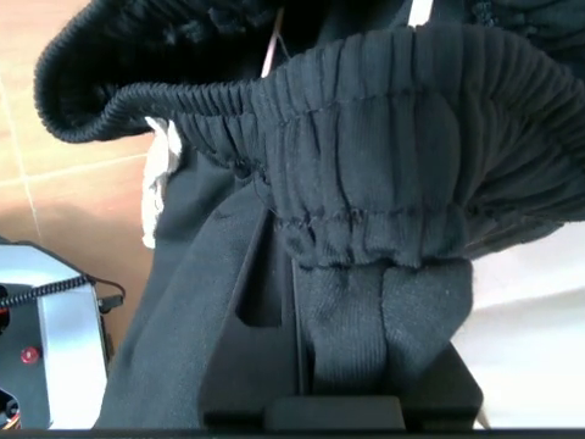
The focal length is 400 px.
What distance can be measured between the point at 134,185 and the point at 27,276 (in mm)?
418

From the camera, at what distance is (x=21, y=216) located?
0.968m

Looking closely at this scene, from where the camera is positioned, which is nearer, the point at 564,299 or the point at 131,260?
the point at 564,299

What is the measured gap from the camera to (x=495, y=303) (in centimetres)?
85.0

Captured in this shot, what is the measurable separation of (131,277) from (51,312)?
28.9cm

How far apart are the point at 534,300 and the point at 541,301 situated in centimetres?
1.3

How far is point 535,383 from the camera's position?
86.4 cm

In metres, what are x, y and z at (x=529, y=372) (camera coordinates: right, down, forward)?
(0.522, 0.337, 0.867)

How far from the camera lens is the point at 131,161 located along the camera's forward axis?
1.117 metres

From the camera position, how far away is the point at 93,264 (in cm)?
98.9

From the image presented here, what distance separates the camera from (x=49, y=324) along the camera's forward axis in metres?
0.715

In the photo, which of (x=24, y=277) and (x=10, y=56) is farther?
(x=10, y=56)

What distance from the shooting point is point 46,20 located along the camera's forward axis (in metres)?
1.182

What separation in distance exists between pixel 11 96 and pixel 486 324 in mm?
1357

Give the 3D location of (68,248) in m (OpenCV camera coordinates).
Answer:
(-0.566, 0.073, 0.981)

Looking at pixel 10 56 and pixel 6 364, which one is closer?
pixel 6 364

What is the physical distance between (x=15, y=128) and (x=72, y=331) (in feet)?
2.108

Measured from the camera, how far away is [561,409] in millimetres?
833

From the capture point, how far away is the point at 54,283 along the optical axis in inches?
29.01

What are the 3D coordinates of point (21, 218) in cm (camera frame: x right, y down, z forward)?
(-68.0, -0.1, 96.7)

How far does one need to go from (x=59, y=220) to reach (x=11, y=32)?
0.609 m
